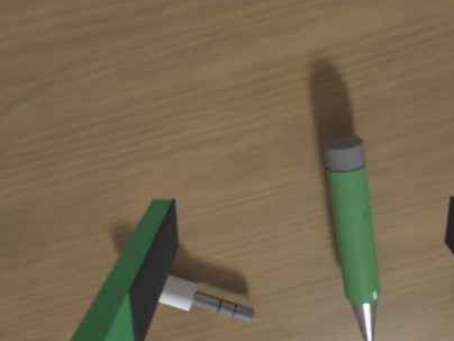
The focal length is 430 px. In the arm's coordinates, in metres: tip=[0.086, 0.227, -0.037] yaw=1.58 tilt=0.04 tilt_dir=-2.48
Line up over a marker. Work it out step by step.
Marker: pixel (354, 230)
Where the gripper would land: (301, 158)
Offset right in the picture: about 0.022 m
Offset up in the picture: about -0.027 m
Picture right, in the arm's axes = (cos(yaw), sin(yaw)) = (cos(1.58), sin(1.58)) = (-0.009, 1.000)
Picture up, in the arm's axes = (-sin(yaw), cos(yaw)) = (-1.000, -0.009)
Move = offset right * picture right + offset up * picture up = 0.022 * (-0.009, 1.000) + (-0.027) * (-1.000, -0.009) = (0.027, 0.022) m
Target = tip + move = (0.086, 0.227) + (0.027, 0.022) = (0.113, 0.249) m
Distance to move = sqrt(0.027^2 + 0.022^2) = 0.035 m
Lined up before the move (within 0.02 m)? 0.035 >= 0.02, so no
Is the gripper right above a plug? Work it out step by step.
Plug: pixel (187, 294)
Where the gripper would land: (301, 158)
Offset right in the picture: about -0.053 m
Offset up in the picture: about -0.062 m
Picture right, in the arm's axes = (cos(yaw), sin(yaw)) = (cos(1.58), sin(1.58)) = (-0.009, 1.000)
Picture up, in the arm's axes = (-sin(yaw), cos(yaw)) = (-1.000, -0.009)
Move = offset right * picture right + offset up * picture up = -0.053 * (-0.009, 1.000) + (-0.062) * (-1.000, -0.009) = (0.062, -0.052) m
Target = tip + move = (0.086, 0.227) + (0.062, -0.052) = (0.148, 0.175) m
Distance to move = sqrt(0.062^2 + (-0.052)^2) = 0.081 m
Lined up (within 0.02 m)? 0.081 >= 0.02, so no
